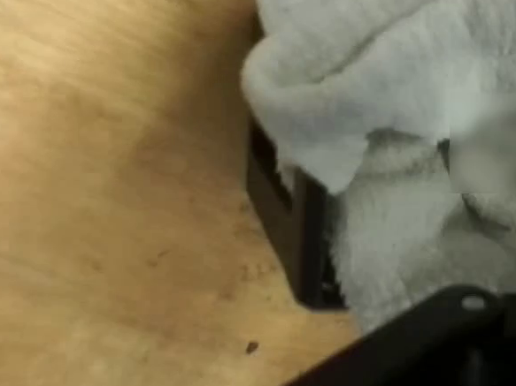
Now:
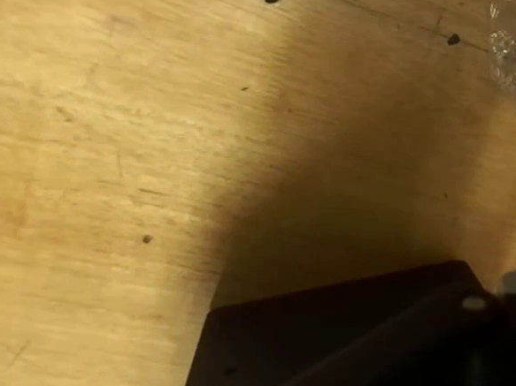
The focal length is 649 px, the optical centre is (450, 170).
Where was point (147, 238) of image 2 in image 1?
out of view
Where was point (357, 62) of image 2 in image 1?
out of view
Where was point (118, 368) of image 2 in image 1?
[127, 58]
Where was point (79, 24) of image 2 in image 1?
out of view
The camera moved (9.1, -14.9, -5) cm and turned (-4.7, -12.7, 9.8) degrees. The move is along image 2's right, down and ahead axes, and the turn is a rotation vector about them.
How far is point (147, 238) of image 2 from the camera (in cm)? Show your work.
In image 1: out of view, so can't triangulate
Depth by eye ≈ 31.4 cm
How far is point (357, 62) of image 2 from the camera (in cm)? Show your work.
In image 1: out of view, so can't triangulate
Depth by eye ≈ 31.8 cm
